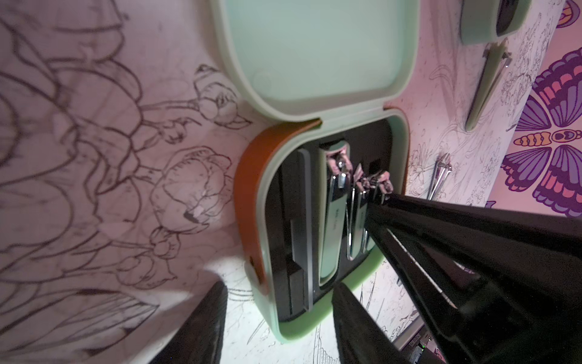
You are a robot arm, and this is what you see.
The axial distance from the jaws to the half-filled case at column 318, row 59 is 2.5 cm.
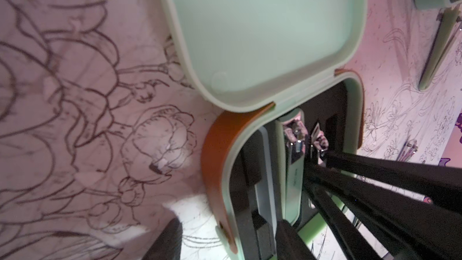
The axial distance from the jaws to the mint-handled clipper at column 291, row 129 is 2.4 cm.
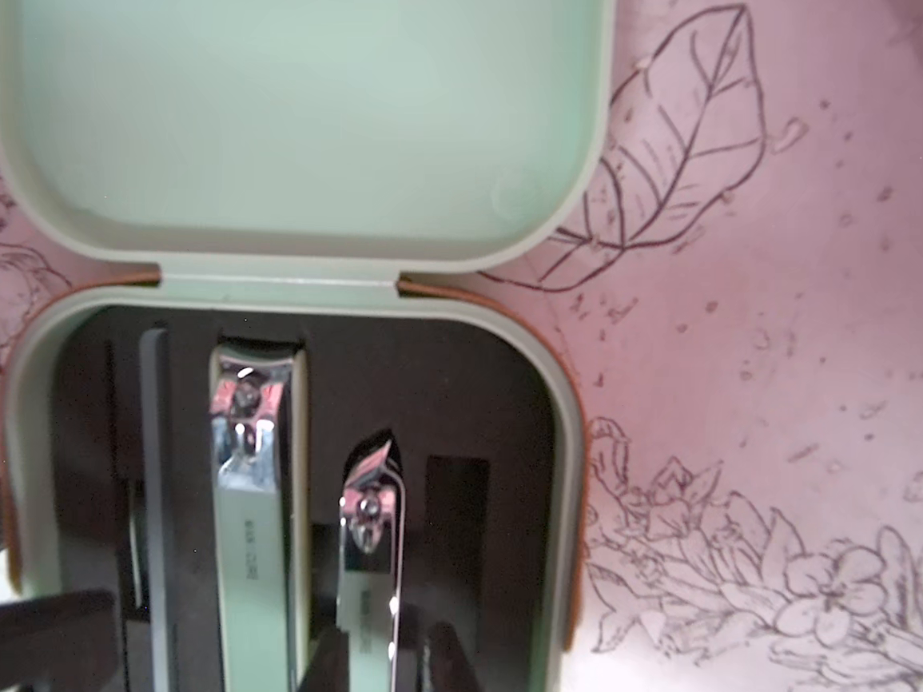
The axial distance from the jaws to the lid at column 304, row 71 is 4.8 cm.
